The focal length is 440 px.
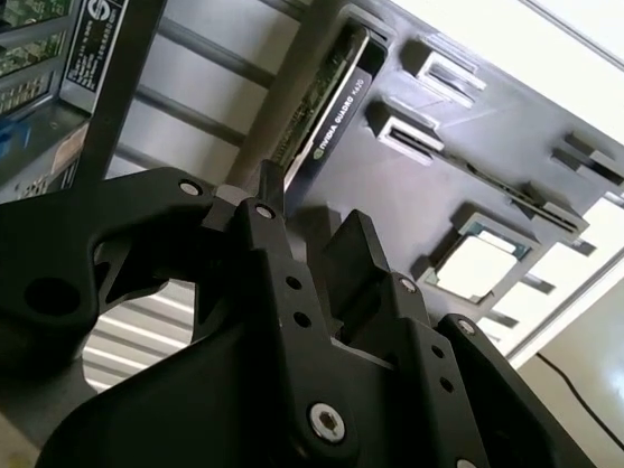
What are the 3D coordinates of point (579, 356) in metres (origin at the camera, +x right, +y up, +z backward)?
(1.001, -0.459, -1.699)

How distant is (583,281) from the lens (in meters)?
0.33

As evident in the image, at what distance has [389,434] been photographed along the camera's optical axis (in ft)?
0.24

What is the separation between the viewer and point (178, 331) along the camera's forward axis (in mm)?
346

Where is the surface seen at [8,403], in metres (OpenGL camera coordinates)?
(-0.041, -0.023, -0.058)

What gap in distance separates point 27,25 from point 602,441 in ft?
8.15

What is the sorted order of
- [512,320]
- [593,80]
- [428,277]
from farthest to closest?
1. [512,320]
2. [428,277]
3. [593,80]

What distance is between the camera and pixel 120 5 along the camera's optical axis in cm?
20.4

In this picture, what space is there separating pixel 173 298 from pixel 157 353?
0.201 feet

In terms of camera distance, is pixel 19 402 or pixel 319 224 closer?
pixel 19 402

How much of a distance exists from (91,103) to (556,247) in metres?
0.31

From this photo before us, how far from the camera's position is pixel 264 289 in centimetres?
8.2

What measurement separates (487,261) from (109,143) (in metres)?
0.24

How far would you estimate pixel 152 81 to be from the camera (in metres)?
0.24

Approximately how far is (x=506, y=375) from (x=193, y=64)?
8.45 inches

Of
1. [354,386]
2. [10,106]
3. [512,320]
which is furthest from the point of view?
[512,320]

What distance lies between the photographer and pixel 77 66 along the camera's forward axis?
0.22 m

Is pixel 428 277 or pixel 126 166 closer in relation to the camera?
pixel 126 166

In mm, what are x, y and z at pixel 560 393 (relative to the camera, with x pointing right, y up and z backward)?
(976, -627, -1784)

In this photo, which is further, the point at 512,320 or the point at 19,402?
the point at 512,320

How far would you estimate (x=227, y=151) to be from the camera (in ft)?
0.87

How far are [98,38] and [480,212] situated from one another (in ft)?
0.79

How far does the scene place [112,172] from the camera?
271 mm
